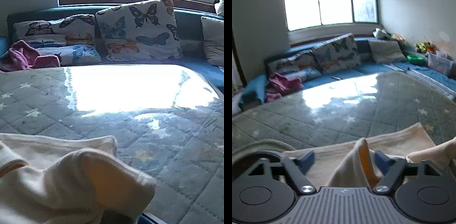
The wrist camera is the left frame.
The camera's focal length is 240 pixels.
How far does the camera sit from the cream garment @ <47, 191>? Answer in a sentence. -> Measured from the camera, the cream garment @ <47, 191> is 199 mm away.
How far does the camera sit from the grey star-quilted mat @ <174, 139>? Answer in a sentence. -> Measured from the camera, the grey star-quilted mat @ <174, 139> is 324 mm away.
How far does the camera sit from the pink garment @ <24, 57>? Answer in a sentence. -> Measured from the camera, the pink garment @ <24, 57> is 1425 mm away.
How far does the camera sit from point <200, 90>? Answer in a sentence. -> Measured from the camera, point <200, 90> is 478 mm away.
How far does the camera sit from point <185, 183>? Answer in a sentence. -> Measured from the camera, point <185, 183> is 252 mm away.
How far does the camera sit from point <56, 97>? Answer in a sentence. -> Measured from the camera, point <56, 97> is 426 mm away.
